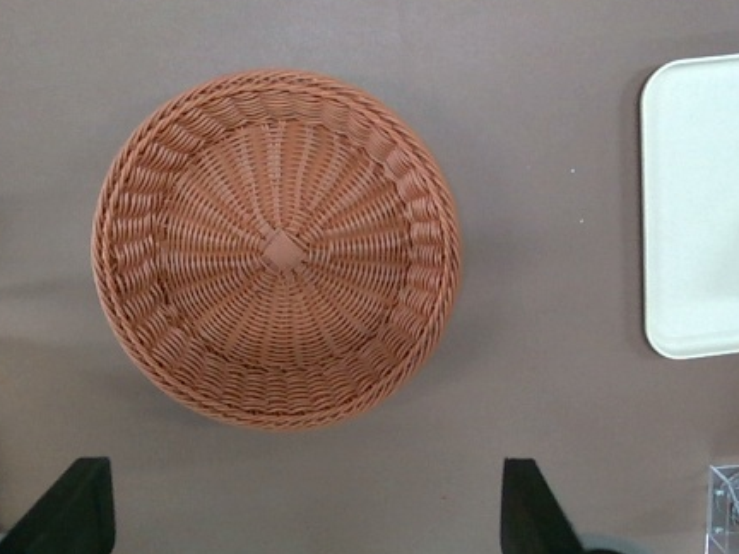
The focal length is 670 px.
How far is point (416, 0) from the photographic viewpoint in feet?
1.767

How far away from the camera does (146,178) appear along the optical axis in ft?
1.734

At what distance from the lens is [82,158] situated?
0.557 metres

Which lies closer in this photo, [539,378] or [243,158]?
[243,158]

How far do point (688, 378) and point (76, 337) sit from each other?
1.852ft

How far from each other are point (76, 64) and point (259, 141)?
0.164 meters

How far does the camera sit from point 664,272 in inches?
23.54

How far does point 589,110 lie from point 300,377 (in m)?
0.340

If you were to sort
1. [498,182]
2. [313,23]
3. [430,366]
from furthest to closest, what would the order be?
[430,366] → [498,182] → [313,23]

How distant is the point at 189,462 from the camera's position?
24.63 inches

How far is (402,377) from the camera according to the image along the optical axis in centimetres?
55.0

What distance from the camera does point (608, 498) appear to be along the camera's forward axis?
651mm

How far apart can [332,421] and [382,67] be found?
29.8 cm

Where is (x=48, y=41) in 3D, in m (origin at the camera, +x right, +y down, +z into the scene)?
(-0.264, -0.194, 0.535)

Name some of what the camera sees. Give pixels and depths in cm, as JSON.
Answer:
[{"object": "cream tray", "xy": [715, 212], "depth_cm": 58.7}, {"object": "round reddish-brown basket", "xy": [276, 248], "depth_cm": 56.7}]

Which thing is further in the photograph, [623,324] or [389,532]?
[389,532]

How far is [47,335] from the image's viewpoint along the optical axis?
59.2 centimetres

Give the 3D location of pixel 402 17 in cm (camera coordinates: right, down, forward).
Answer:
(2.7, -21.4, 54.1)
